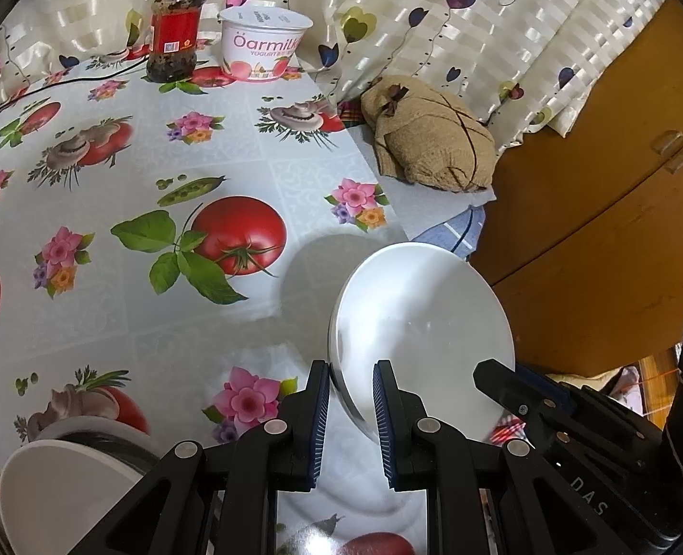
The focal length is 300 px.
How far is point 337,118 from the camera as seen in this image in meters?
0.288

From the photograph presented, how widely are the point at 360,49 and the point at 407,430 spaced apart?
0.571m

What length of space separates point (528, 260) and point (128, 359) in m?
0.919

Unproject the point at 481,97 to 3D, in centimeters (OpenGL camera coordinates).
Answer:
(35.2, 46.7, -58.8)

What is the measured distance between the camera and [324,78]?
43.0 centimetres

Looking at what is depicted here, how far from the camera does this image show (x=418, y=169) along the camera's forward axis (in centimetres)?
45.3

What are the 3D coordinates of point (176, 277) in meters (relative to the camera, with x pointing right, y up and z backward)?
(-0.106, 0.002, -0.168)

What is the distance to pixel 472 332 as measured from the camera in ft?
0.557

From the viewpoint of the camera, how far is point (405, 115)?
44.1cm

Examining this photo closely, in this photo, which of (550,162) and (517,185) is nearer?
(550,162)

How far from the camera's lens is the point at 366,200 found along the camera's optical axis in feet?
0.817

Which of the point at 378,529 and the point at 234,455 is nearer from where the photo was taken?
the point at 234,455

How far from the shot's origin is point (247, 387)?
0.155 meters

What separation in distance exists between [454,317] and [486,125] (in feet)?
2.344

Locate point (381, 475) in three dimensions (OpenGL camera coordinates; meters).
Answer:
(0.025, -0.125, -0.155)

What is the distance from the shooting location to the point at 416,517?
5.75 inches

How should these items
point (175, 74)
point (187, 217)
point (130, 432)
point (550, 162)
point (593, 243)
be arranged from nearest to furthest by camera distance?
point (130, 432)
point (187, 217)
point (175, 74)
point (593, 243)
point (550, 162)

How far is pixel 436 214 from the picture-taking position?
1.754ft

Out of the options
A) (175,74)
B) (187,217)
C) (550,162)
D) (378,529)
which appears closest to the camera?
(378,529)

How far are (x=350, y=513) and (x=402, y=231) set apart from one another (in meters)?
0.214

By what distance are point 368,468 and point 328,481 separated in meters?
0.027

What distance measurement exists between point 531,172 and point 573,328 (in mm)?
462
